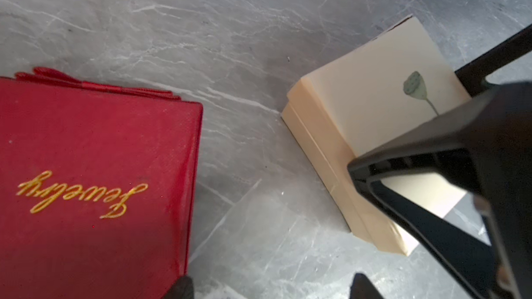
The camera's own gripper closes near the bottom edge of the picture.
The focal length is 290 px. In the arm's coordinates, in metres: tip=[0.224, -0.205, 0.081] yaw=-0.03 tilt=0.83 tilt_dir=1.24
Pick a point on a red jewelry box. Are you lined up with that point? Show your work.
Red jewelry box: at (67, 233)
Going straight down, the gripper lands at: (236, 264)
Offset right in the picture: about -0.072 m
Offset up in the picture: about 0.017 m
Picture right, in the arm's axes = (cos(yaw), sin(yaw)) = (cos(-0.03), sin(-0.03)) = (1.000, -0.030)
Picture up, in the arm's axes = (-sin(yaw), cos(yaw)) = (0.030, 1.000)
Move = offset right * picture right + offset up * picture up = -0.072 * (1.000, -0.030) + 0.017 * (0.030, 1.000) = (-0.071, 0.019) m
New position = tip + move = (0.224, -0.205) + (-0.071, 0.019) = (0.153, -0.186) m
Length of the move = sqrt((-0.071)^2 + 0.019^2) = 0.073 m
Lined up (within 0.02 m)? 0.073 >= 0.02, so no
